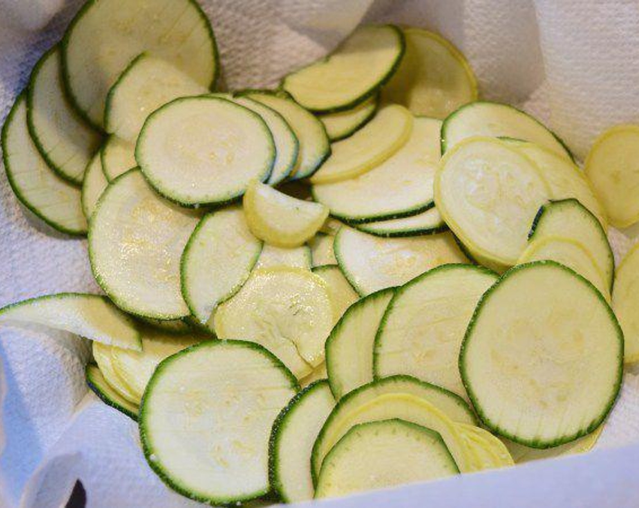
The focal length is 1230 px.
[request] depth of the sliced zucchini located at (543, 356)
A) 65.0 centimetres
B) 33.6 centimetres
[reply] B
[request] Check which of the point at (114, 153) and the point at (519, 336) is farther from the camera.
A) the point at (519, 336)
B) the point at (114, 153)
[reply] B
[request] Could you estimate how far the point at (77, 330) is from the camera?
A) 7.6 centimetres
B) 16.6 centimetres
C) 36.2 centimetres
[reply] C
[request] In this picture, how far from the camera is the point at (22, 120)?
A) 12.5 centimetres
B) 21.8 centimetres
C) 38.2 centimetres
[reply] C
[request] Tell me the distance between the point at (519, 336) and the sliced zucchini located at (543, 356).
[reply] 0.9 centimetres
